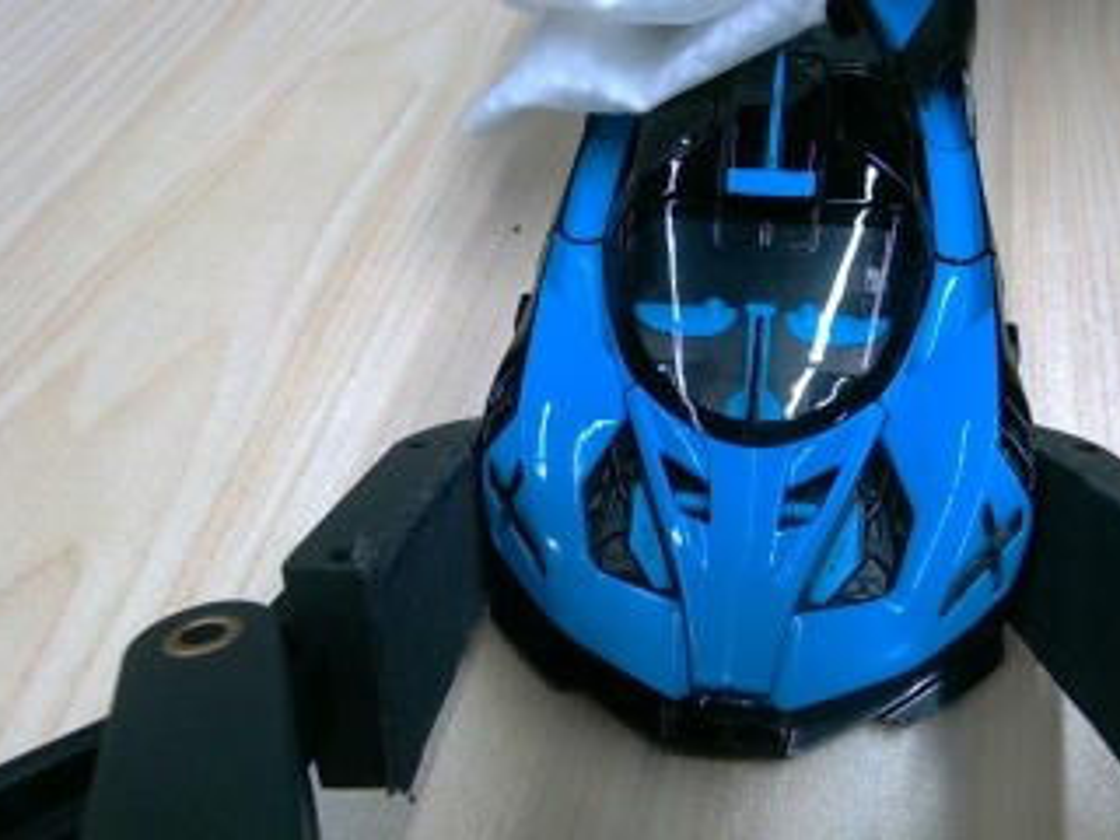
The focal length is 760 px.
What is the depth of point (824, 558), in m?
0.078
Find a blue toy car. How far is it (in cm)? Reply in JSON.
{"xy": [757, 428], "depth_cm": 8.3}
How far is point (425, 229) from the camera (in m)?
0.145
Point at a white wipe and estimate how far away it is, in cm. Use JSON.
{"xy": [617, 54], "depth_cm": 9.7}
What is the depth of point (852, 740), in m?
0.095
